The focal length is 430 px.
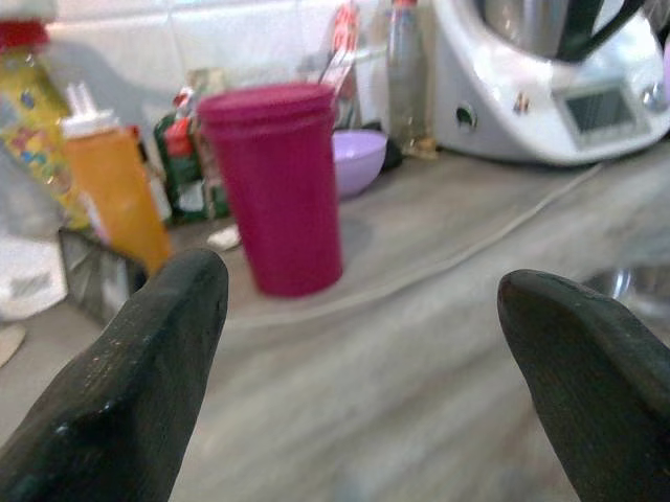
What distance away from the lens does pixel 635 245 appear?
0.368 metres

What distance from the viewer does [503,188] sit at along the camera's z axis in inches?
20.32

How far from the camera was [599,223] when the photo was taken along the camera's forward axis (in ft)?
1.345

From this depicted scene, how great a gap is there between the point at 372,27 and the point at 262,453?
63.8 centimetres

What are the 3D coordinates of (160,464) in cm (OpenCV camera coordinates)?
(-2.8, 3.4, 6.7)

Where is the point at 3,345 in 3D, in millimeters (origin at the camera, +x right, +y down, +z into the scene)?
(-270, 75, 341)

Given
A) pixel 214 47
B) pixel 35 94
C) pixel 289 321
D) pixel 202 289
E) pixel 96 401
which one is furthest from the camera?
pixel 214 47

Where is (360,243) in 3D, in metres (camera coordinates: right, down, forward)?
(0.022, -0.009, 0.436)

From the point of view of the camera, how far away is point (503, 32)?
1.803 feet

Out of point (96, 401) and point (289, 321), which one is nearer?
point (96, 401)

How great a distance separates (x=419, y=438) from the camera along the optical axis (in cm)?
22.9

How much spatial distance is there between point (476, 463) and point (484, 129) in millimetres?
449

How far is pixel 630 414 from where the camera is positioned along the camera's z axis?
0.063 m

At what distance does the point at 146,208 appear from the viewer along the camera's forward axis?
0.340 m

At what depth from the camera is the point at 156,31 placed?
1.848 ft

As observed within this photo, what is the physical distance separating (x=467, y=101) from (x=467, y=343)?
381mm

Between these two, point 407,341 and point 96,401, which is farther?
point 407,341

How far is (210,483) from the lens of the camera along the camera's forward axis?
0.726ft

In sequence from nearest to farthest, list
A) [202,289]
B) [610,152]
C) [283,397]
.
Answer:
[202,289] < [283,397] < [610,152]

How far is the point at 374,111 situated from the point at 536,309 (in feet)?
1.979

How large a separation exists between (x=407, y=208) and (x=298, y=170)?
0.219 meters

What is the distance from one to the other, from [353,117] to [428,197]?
200 mm

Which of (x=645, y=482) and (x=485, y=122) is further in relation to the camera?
(x=485, y=122)
